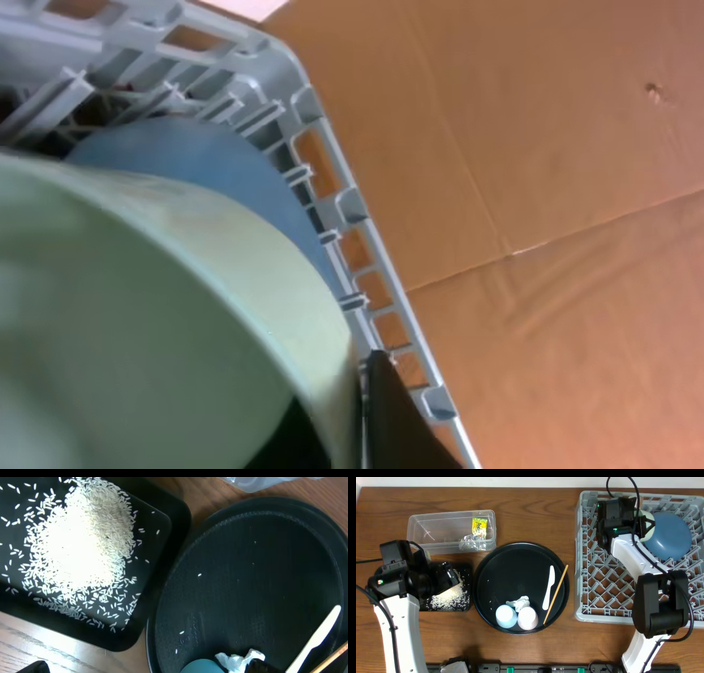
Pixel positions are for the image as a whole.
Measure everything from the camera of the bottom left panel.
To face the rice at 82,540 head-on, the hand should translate 3.0 in left and 0.6 in up.
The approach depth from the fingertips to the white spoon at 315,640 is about 8.6 in.
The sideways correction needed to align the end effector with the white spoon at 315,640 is 10.9 in right.
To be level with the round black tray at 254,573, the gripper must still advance 9.0 in.
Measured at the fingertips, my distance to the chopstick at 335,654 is 16.3 in.
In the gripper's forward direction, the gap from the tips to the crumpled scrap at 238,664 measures 6.5 in.
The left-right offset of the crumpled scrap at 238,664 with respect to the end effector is 5.1 in right.
